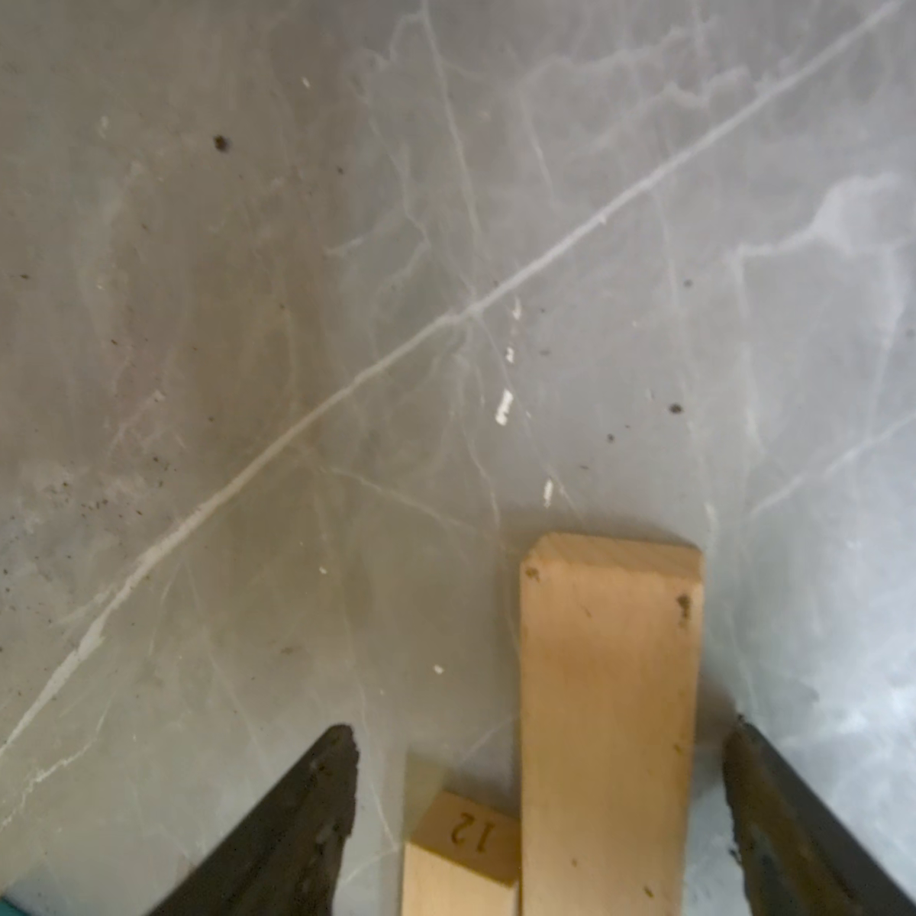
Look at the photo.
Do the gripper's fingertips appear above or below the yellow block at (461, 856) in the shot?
above

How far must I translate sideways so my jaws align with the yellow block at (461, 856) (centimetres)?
left: 1.5 centimetres

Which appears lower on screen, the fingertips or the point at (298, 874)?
the point at (298, 874)

